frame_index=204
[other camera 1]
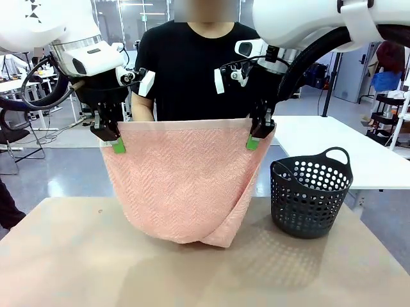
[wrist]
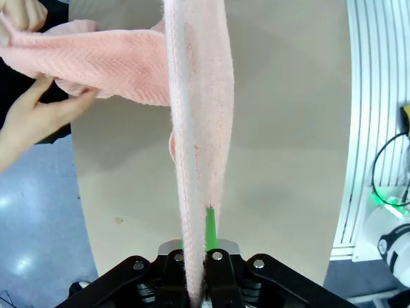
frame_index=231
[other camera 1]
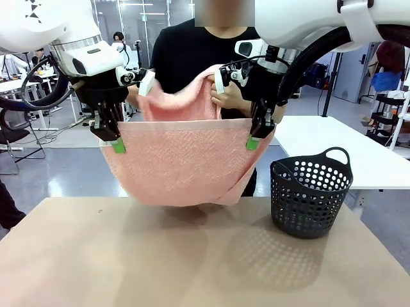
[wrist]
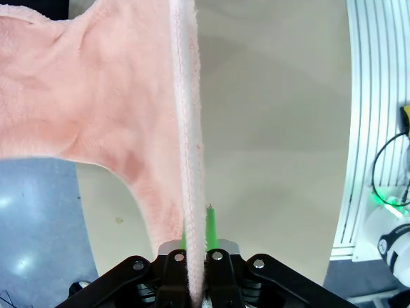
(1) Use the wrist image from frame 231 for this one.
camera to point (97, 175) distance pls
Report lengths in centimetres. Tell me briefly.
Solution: The range from the camera to point (97, 175) is 55.7 cm.
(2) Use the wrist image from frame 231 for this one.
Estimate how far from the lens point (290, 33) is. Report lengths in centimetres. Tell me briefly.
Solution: The z-distance from the camera to point (290, 33) is 43.1 cm.
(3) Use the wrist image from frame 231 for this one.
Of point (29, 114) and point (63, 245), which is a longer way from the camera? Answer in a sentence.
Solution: Between point (29, 114) and point (63, 245), the object deeper in the scene is point (63, 245).
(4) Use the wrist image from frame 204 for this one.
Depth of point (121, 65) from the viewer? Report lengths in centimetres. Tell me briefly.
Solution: The camera's distance to point (121, 65) comes out to 35.9 cm.
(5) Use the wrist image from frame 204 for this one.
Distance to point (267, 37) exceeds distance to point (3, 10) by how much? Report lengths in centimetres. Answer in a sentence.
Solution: The offset in depth of point (267, 37) relative to point (3, 10) is 20.9 cm.
